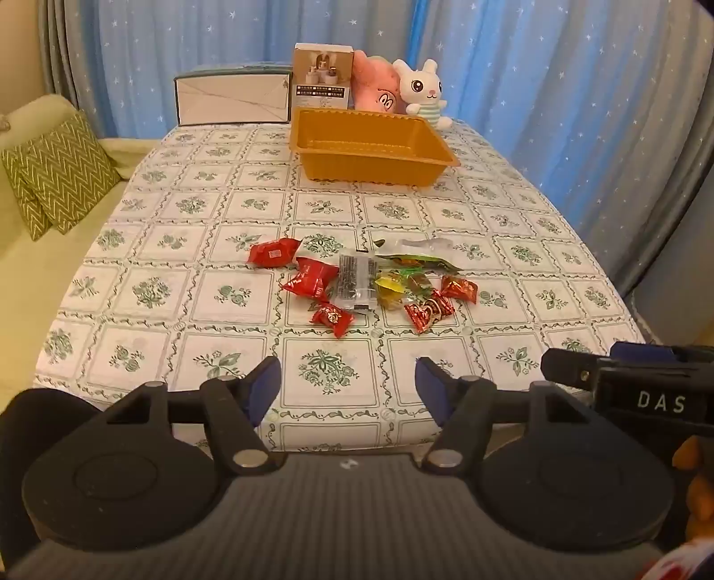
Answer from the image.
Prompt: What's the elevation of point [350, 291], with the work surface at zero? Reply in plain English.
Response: Its height is 1.8cm.

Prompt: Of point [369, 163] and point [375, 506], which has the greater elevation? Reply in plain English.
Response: It's point [375, 506].

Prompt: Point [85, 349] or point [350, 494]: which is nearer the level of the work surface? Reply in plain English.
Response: Point [85, 349] is lower.

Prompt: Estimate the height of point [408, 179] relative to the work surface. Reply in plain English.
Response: Its height is 1.6cm.

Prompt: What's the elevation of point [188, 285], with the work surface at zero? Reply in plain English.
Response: Its height is 0.0cm.

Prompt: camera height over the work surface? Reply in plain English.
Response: It's 27.3cm up.

